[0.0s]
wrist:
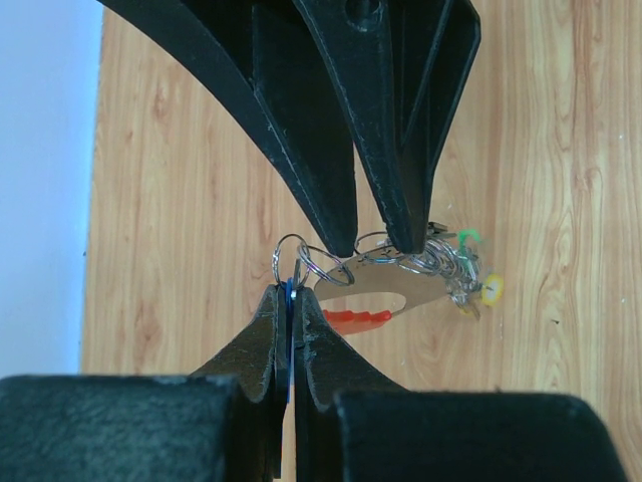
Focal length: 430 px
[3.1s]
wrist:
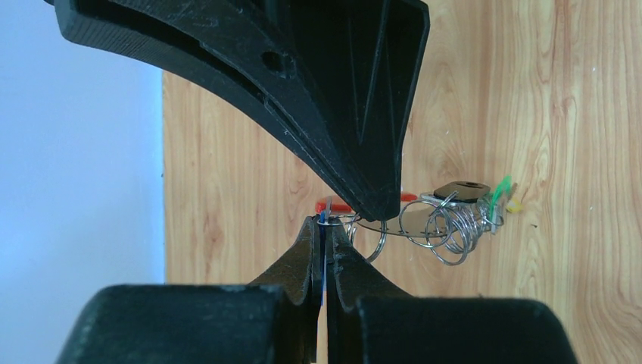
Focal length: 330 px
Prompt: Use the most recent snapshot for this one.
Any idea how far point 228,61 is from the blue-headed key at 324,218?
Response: Roughly 7.3 centimetres

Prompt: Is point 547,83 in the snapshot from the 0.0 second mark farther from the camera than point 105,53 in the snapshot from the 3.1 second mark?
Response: Nope

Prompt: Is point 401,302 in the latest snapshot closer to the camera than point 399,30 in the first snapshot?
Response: Yep

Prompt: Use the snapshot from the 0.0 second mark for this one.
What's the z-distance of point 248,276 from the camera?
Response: Roughly 48.8 centimetres

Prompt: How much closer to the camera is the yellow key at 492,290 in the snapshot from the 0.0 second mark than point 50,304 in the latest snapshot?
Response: 16.4 centimetres

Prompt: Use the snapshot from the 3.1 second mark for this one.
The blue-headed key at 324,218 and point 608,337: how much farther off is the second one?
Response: Roughly 14.1 centimetres

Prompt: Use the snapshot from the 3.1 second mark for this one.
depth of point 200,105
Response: Roughly 57.4 centimetres

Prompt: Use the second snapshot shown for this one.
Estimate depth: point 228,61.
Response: Roughly 8.4 centimetres

